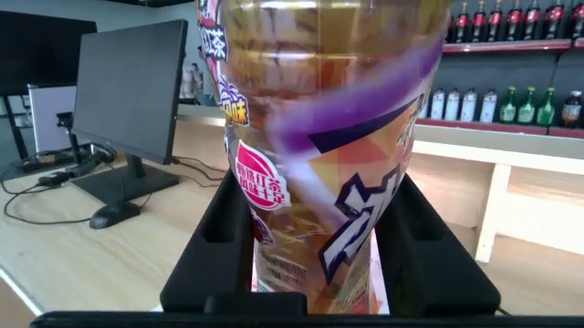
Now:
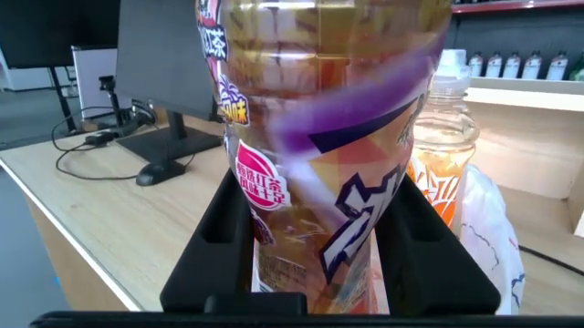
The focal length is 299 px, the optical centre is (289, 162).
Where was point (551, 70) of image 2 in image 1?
[485, 104]
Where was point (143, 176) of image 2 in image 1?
[97, 218]
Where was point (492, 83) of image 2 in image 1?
hidden
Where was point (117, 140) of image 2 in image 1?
[72, 180]
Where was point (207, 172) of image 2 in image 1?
[163, 213]
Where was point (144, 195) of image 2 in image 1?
[97, 238]
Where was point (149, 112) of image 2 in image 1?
[107, 150]
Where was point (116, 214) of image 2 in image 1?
[66, 260]
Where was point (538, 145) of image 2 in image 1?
[450, 182]
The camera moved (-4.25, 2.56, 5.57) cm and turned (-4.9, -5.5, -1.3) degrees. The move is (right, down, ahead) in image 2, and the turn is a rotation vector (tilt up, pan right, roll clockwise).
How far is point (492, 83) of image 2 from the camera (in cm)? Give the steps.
Match in image 1: hidden, so can't triangulate
Estimated depth ≈ 43.6 cm
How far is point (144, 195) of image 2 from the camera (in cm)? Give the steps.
Match in image 1: (97, 238)
Lens distortion: small
With the camera's turn undone = (97, 238) rotated by (4.9, 5.5, 1.3) degrees = (137, 204)
Disparity in y = 204 - 195 = 9 px, too small to triangulate
Estimated depth ≈ 51.6 cm
